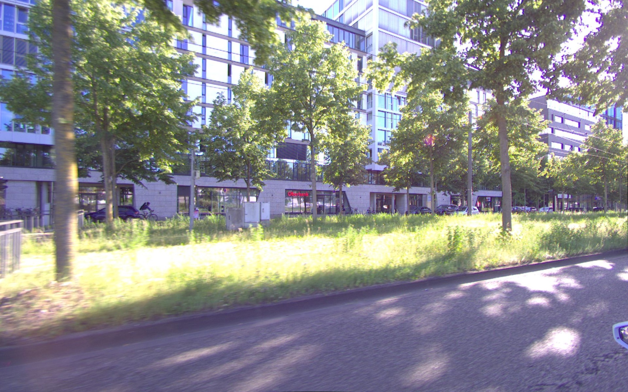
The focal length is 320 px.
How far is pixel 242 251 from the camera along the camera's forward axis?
663cm

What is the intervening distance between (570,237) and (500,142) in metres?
3.13

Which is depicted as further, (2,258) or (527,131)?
(527,131)

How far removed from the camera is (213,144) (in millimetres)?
27245

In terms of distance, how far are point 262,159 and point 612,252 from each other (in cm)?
2480

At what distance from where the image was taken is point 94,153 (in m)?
23.8

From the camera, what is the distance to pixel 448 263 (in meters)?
6.16

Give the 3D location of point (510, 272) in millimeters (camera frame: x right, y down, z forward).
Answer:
(3949, 1443, 6549)

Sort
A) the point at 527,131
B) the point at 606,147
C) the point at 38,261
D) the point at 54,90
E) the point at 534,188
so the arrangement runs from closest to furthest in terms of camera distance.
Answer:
the point at 54,90 < the point at 38,261 < the point at 527,131 < the point at 606,147 < the point at 534,188

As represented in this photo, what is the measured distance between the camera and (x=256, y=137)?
2736 cm

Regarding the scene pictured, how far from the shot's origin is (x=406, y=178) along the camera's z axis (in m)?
38.9

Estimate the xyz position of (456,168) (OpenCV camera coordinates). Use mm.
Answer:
(18307, -3823, 42045)

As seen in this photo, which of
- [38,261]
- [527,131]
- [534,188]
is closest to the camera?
[38,261]

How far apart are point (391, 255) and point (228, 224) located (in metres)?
10.4

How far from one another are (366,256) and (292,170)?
40.4 metres

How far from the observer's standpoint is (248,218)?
1580 centimetres

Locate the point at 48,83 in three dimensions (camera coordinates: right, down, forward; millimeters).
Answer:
(-3393, -1403, 4081)

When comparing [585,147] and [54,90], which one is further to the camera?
[585,147]

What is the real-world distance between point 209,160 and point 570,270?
2684 cm

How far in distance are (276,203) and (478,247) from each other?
38.2 meters

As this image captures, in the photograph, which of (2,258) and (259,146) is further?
(259,146)

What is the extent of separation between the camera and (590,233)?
10448 mm

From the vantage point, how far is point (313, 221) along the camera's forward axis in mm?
17344
